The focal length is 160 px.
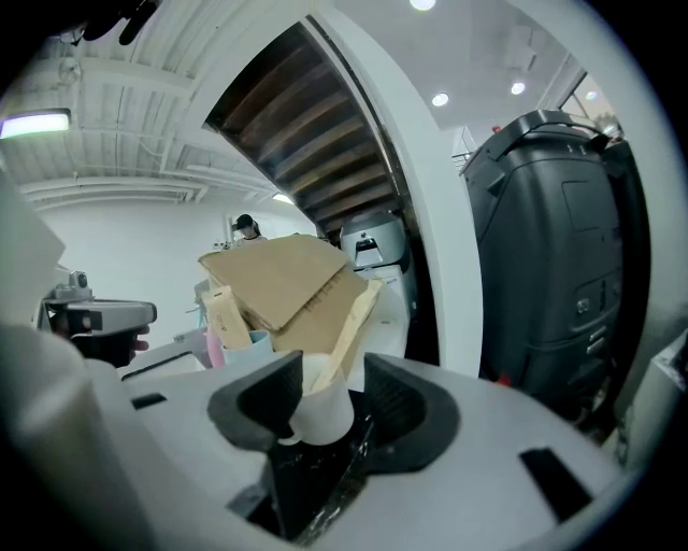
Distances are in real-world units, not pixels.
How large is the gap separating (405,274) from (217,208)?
2.955 metres

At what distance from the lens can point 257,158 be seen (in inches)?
58.25

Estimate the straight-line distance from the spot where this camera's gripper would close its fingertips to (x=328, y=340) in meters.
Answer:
0.322

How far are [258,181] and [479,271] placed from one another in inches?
112.53

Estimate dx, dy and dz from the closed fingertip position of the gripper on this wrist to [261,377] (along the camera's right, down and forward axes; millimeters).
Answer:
(-27, -7, -44)

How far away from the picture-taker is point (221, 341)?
0.213 metres

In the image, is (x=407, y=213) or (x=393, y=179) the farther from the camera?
(x=407, y=213)

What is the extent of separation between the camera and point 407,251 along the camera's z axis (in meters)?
1.184

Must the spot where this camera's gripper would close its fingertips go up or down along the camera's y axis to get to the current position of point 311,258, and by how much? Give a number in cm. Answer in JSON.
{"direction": "up", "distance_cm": 10.9}

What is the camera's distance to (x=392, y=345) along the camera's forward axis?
0.555 metres

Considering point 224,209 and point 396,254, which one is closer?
point 396,254

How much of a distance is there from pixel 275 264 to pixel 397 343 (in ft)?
1.691

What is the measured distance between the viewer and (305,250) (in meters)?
0.615

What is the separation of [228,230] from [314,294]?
2.773 meters

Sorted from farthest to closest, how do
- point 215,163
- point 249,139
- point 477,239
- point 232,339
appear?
point 215,163
point 249,139
point 477,239
point 232,339

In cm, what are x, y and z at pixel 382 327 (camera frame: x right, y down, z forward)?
(19.7, 23.2, 66.9)

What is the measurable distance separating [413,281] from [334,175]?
144.4cm

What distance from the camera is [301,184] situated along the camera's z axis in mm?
1801

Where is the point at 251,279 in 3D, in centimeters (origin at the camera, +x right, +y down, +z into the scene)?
(-20.2, 1.2, 35.6)

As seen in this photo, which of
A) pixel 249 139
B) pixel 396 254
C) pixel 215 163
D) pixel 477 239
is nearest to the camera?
pixel 477 239

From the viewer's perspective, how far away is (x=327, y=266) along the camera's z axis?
58.3 cm

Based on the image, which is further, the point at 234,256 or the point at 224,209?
the point at 224,209

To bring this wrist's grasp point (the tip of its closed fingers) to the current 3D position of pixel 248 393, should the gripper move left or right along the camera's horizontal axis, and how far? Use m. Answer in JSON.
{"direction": "left", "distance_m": 0.029}

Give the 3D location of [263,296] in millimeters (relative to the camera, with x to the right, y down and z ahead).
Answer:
(-160, 49, 338)

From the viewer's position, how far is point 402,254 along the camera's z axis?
1.141 m

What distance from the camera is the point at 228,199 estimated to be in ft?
7.848

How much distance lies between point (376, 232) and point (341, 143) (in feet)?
3.409
